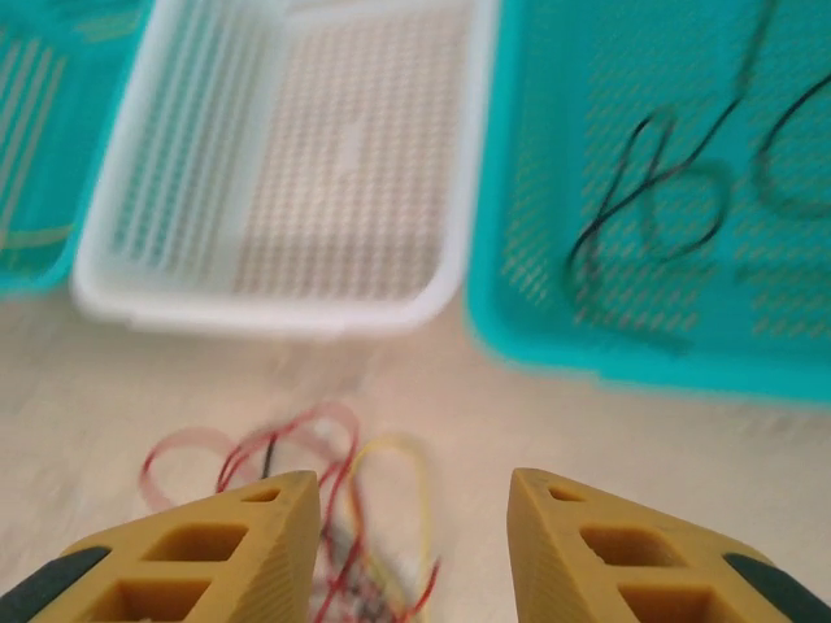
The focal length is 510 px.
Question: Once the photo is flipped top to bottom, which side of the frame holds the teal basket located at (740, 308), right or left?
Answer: Right

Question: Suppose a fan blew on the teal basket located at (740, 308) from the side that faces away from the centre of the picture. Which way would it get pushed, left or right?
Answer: Left

